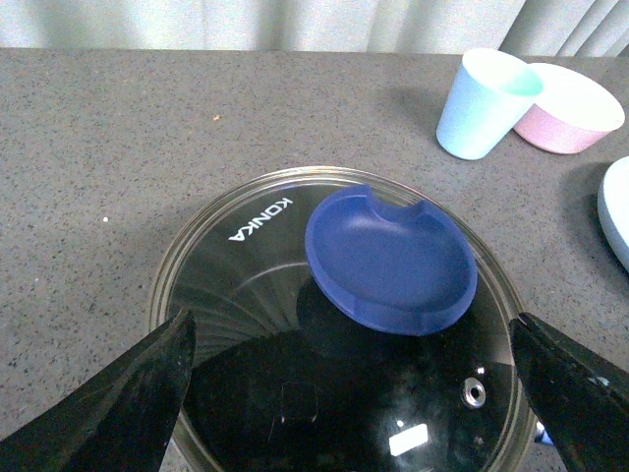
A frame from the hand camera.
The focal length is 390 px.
range offset point x=482, y=35 behind point x=475, y=286: 41 cm
range offset point x=119, y=85 behind point x=162, y=253: 10 cm
range offset point x=71, y=182 behind the knob at pixel x=390, y=258: 15 cm
range offset point x=220, y=204 behind point x=518, y=340: 9 cm
3D distance between point x=71, y=182 and the knob at pixel x=390, y=258: 26 cm
real distance point x=475, y=286 to point x=482, y=35: 54 cm
